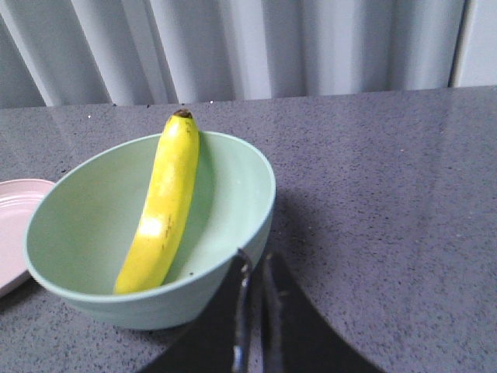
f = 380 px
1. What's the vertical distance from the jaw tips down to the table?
182 millimeters
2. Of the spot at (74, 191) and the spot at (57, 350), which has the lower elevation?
the spot at (57, 350)
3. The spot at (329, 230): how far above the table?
0 millimeters
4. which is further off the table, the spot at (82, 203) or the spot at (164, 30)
the spot at (164, 30)
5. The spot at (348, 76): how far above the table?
27 millimeters
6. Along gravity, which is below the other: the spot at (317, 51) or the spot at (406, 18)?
the spot at (317, 51)
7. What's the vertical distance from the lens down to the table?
277 millimeters
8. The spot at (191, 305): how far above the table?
66 millimeters
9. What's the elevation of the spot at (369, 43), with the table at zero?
75 millimeters
